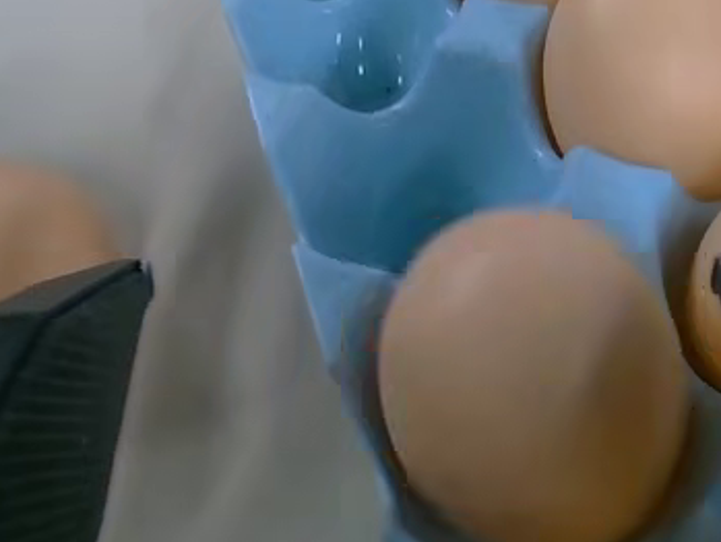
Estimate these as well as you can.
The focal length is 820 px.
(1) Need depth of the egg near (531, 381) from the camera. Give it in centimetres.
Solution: 9.5 centimetres
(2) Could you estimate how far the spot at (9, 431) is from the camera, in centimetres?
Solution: 6.6 centimetres
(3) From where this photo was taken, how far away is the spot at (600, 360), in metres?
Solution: 0.096 metres
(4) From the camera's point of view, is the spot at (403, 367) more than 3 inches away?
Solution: yep
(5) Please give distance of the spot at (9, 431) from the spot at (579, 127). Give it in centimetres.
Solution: 10.5 centimetres
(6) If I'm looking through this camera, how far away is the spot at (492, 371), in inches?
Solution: 3.8 inches
